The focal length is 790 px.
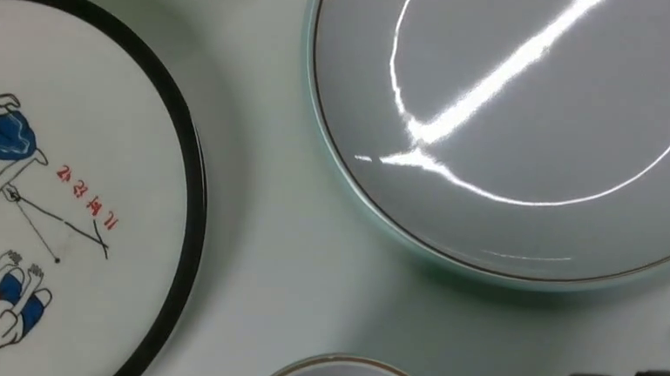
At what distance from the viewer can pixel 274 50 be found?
0.325 metres

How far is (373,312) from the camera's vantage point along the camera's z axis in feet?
0.981

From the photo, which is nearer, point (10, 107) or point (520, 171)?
point (520, 171)

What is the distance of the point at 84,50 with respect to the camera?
313 mm

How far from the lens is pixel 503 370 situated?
0.290 m

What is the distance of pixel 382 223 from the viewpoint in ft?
0.939

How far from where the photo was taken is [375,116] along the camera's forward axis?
0.300 m

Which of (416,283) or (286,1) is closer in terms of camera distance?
(416,283)

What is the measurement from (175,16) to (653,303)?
0.219 m

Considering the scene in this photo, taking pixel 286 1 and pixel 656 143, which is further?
pixel 286 1

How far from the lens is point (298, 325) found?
300 millimetres

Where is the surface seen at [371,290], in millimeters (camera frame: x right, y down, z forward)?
(14, 39, 301)

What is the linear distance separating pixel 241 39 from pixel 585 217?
0.502ft

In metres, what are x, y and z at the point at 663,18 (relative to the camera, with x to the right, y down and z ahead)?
(0.124, -0.064, 0.306)

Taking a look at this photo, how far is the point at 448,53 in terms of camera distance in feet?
1.017

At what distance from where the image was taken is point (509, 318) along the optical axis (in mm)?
294

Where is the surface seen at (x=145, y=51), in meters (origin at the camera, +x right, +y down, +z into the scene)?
(-0.072, -0.052, 0.302)

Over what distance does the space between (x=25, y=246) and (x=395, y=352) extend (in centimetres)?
15.2

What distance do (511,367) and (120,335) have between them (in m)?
0.148

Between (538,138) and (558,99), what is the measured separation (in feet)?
0.057

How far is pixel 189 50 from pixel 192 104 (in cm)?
2.3
